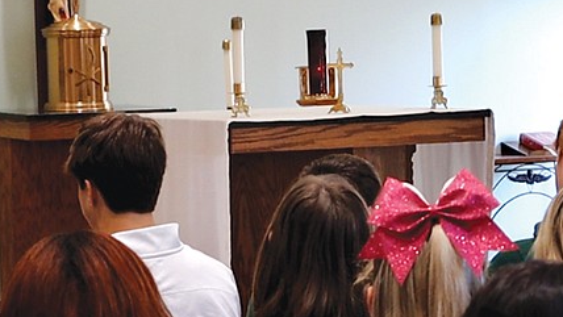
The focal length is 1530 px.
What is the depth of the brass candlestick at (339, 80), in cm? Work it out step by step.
Edge pixels: (339, 48), (339, 113)
Actual size ≈ 27.3 cm
Size in pixels = 113 − 48 = 65 px
Distance from the camera = focal length × actual size ÷ size in pixels = 1530 × 27.3 ÷ 65 = 642.6 cm
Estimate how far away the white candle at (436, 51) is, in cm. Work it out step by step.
Edge pixels: (436, 12), (437, 90)
Actual size ≈ 32.4 cm
Size in pixels = √((437 − 436)² + (90 − 12)²) = 78 px
Distance from the camera = focal length × actual size ÷ size in pixels = 1530 × 32.4 ÷ 78 = 635.5 cm
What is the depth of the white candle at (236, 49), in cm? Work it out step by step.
Edge pixels: (237, 15), (238, 88)
Actual size ≈ 29.6 cm
Size in pixels = √((238 − 237)² + (88 − 15)²) = 73 px
Distance from the camera = focal length × actual size ÷ size in pixels = 1530 × 29.6 ÷ 73 = 620.4 cm
